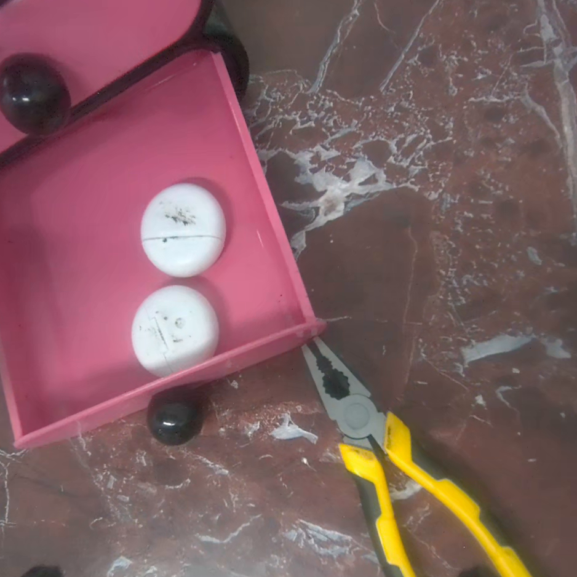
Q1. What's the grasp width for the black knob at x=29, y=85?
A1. 2.9 cm

